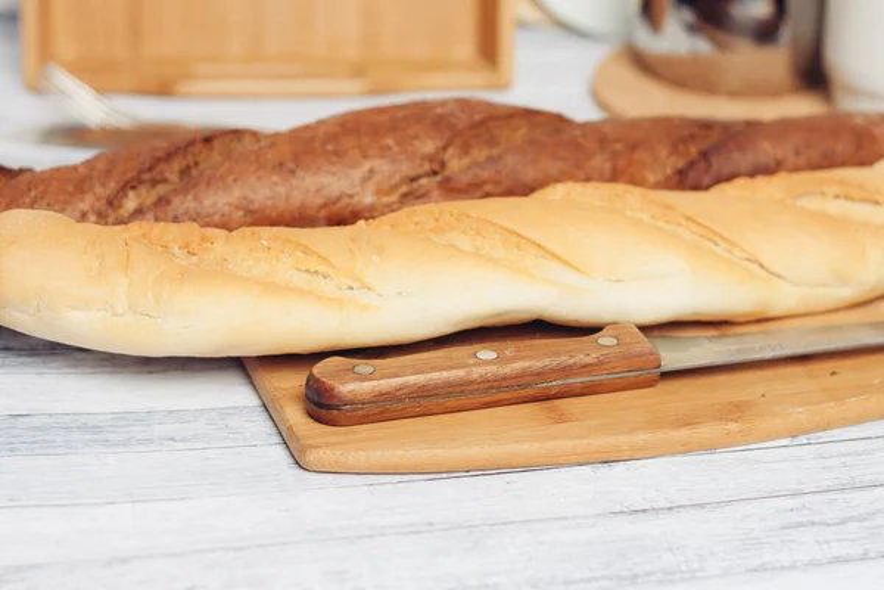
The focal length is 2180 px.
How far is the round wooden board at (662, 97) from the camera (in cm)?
104.0
